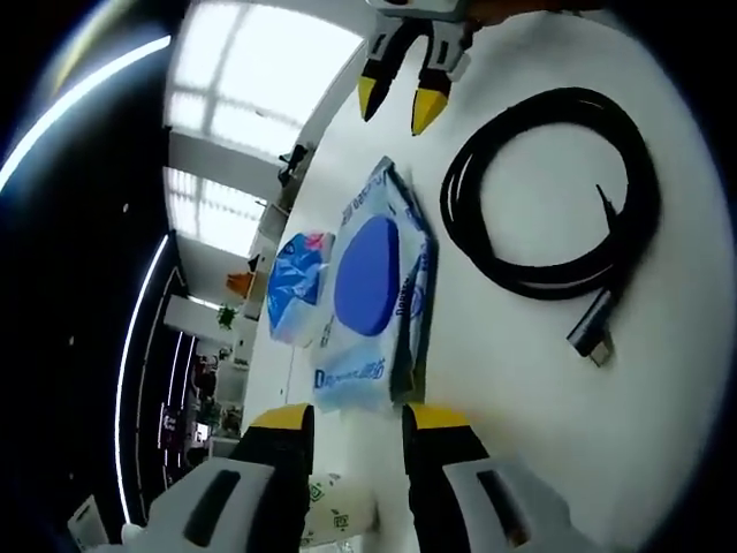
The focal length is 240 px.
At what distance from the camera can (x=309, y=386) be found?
0.906 ft

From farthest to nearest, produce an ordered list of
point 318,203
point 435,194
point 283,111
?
point 283,111 > point 318,203 > point 435,194

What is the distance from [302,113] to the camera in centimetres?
188.7

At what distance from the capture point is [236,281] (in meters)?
3.152

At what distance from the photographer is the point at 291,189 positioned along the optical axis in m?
2.377

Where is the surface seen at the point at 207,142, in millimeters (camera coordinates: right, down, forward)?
(-1871, -1800, 2070)

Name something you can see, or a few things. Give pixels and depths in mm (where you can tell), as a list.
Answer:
- wipes pack [374,288]: 190 mm
- cable [551,207]

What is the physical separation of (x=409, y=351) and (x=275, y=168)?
9.835 feet

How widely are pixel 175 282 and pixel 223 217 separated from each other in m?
2.265

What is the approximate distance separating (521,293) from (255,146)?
301.2cm

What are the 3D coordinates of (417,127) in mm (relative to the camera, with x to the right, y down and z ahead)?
(49, -150, 181)

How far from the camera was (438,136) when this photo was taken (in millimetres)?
201

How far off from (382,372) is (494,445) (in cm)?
7.5

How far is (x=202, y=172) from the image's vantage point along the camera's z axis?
2.465m

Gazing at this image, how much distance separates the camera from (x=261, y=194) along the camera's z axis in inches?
112.75

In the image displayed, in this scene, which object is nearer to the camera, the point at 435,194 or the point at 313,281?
the point at 435,194

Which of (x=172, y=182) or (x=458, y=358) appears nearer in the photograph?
(x=458, y=358)

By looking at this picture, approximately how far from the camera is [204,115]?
1749 millimetres
